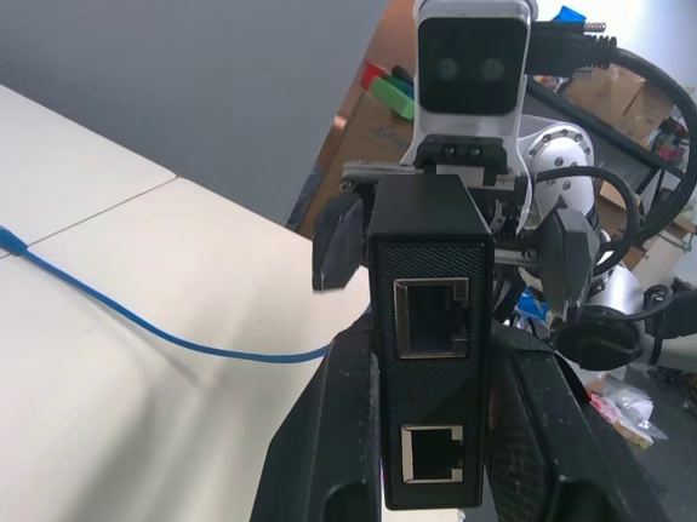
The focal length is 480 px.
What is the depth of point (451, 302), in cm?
8.1
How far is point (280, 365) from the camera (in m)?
0.404
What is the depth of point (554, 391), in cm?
6.7
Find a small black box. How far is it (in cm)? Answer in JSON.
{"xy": [429, 233], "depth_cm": 7.7}
